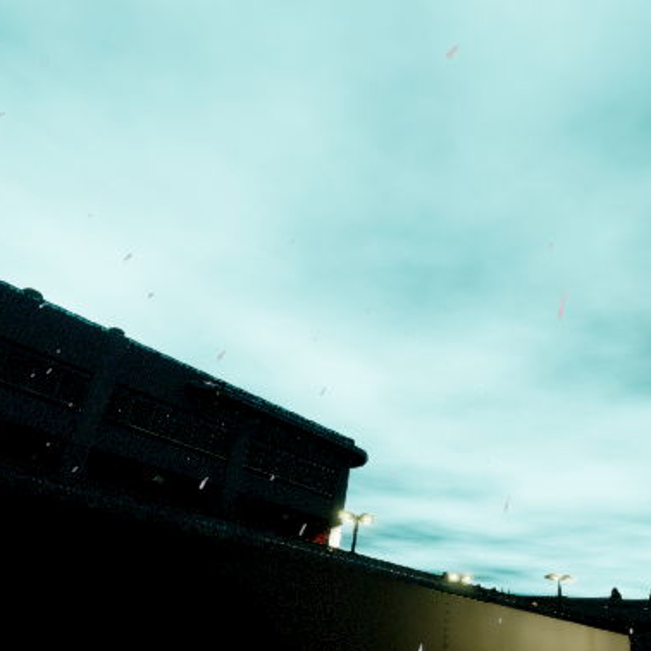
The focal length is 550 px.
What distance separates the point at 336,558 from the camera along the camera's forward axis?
284 inches

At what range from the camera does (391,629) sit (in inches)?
296

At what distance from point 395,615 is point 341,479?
1127 inches

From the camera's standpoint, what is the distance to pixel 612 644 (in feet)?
38.5

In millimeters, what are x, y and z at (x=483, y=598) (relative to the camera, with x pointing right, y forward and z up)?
(2748, 9033, -4760)

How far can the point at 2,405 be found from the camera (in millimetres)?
24719

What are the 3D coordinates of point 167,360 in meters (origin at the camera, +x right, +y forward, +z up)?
(-8.12, 30.29, -2.01)

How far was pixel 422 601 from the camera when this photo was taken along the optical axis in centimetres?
807

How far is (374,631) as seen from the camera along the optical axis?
24.0 feet

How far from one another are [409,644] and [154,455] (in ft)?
74.8

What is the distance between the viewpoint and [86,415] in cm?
2656

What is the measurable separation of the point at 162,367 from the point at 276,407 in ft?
24.1

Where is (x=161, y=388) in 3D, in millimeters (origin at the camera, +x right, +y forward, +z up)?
(-8297, 29562, -3386)

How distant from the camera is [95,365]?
2774 cm

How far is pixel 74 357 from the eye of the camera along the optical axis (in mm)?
27237
